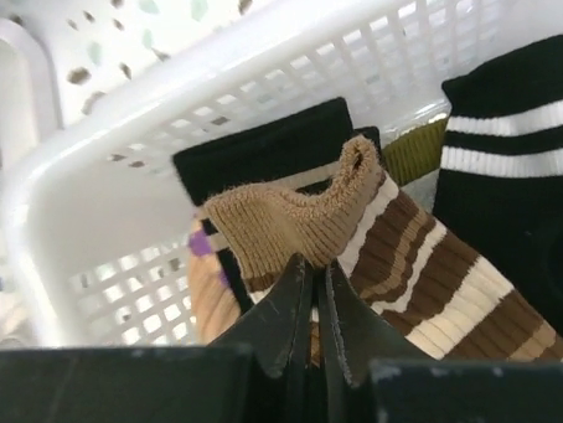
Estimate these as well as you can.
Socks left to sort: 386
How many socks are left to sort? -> There are 386 socks left to sort.
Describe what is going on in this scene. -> A black gripper reaches into a white plastic basket with slotted sides that holds several sock-like knit items. A brown, tan and cream striped one is at the gripper's tips, with black ones with white stripes around it. Outside the basket is a pale surface with scattered spots.
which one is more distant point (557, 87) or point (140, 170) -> point (140, 170)
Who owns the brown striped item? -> Can't tell from the photo
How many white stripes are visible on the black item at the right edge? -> Two white stripes
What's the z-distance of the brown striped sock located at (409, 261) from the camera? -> 15.9 centimetres
